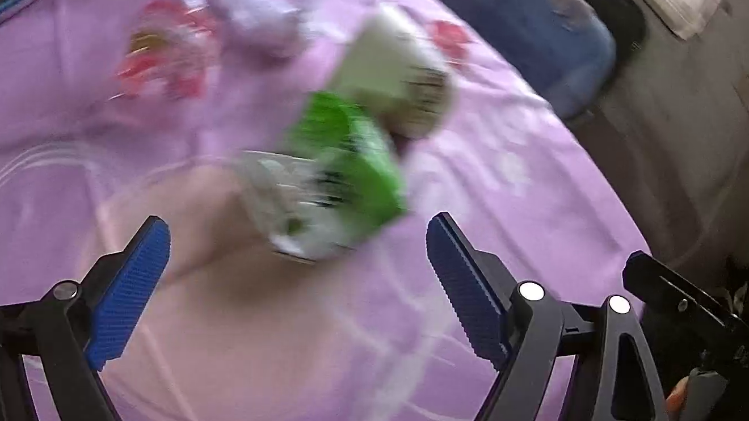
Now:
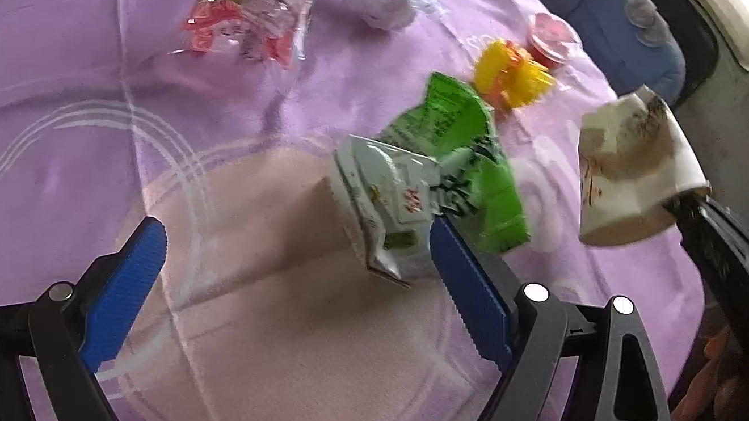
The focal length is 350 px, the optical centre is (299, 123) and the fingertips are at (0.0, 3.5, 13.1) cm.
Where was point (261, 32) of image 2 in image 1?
[179, 74]
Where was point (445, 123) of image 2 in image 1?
[319, 131]
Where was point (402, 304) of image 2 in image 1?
[312, 280]
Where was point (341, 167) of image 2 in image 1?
[250, 175]
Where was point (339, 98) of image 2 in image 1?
[249, 121]
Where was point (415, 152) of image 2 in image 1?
[298, 157]
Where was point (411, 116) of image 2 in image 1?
[296, 128]
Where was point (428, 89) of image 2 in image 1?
[308, 105]
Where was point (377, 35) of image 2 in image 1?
[280, 63]
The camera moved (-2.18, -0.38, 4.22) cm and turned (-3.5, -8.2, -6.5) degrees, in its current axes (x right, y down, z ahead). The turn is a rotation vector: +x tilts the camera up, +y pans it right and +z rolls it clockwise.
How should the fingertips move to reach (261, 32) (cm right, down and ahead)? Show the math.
Match in image 1: (179, 74)
Lens distortion: too large to triangulate
Depth ≈ 16.9 cm
Right of the camera ≈ -1.9 cm
Down from the camera ≈ -4.6 cm
Offset = (right, down, depth) - fingertips = (-1.9, -4.6, 16.9) - (0.0, 3.5, 13.1) = (-1.9, -8.1, 3.8) cm
Between the fingers? no
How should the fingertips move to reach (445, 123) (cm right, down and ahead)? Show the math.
Match in image 1: (319, 131)
Lens distortion: too large to triangulate
Depth ≈ 13.6 cm
Right of the camera ≈ 6.0 cm
Down from the camera ≈ 0.0 cm
Offset = (right, down, depth) - fingertips = (6.0, 0.0, 13.6) - (0.0, 3.5, 13.1) = (6.0, -3.5, 0.5) cm
Between the fingers? no
